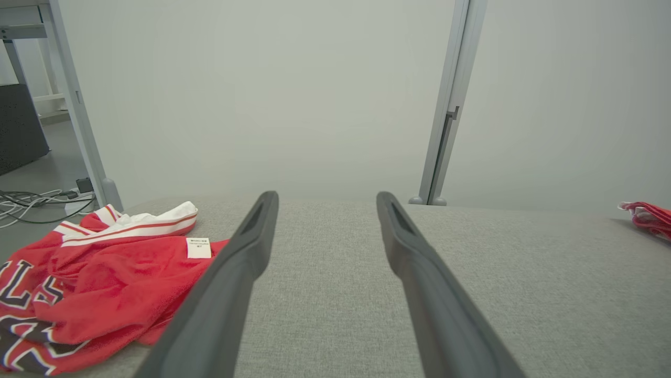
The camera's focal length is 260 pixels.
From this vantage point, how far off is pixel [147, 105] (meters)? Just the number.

0.681

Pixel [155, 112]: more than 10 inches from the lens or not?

Yes

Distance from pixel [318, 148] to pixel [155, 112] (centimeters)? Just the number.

45.8

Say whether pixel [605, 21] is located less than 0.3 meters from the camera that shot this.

No

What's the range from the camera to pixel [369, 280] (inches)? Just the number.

10.9

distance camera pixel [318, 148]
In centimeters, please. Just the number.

70.3

